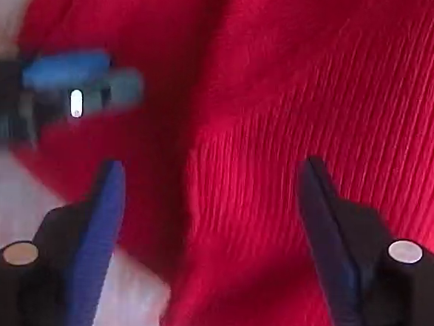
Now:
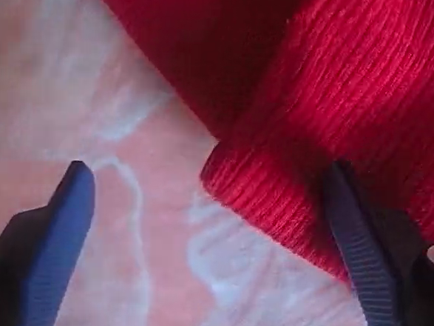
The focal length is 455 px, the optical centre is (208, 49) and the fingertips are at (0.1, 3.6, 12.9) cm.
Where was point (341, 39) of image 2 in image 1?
[216, 240]
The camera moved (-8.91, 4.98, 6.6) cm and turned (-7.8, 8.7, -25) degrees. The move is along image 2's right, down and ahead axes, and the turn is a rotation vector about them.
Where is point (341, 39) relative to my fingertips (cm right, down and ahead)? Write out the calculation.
In image 1: (216, 240)
Lens distortion: noticeable, but triangulation still works here
With the camera's turn undone = (216, 240) rotated by (7.8, -8.7, 25) degrees = (83, 147)
Parallax in x = 83 - 341 = -258 px
Pixels from centre = 83 - 208 = -125 px
Depth = (focal length × move right - pixels from centre × move ahead) / parallax = (455 × (-8.91) - (-125) × 6.6) / (-258) = (-4054.05 - (-825)) / (-258) = -3229.05 / (-258) = 12.5 cm
Right of the camera = (x - centre x) × depth / focal length = (341 - 208) × 12.5 / 455 = 3.7 cm
Down from the camera = (y - centre y) × depth / focal length = (39 - 49) × 12.5 / 455 = -0.3 cm
From the fingertips = (right, down, depth) - fingertips = (3.7, -0.3, 12.5) - (0.1, 3.6, 12.9) = (3.6, -3.9, -0.4) cm
Between the fingers? no
